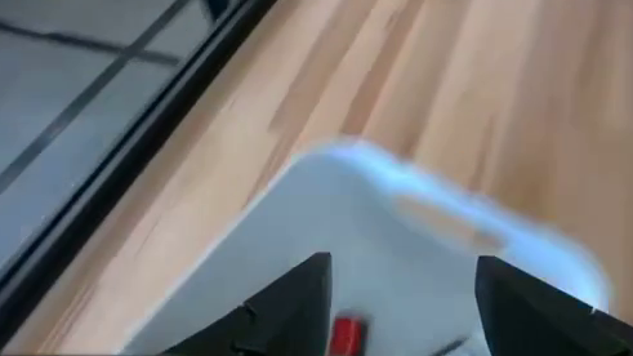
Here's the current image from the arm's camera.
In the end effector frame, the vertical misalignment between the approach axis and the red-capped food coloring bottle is 7.3 cm down.
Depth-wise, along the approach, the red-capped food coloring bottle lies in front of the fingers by 7.6 cm.
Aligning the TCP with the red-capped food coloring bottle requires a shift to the left.
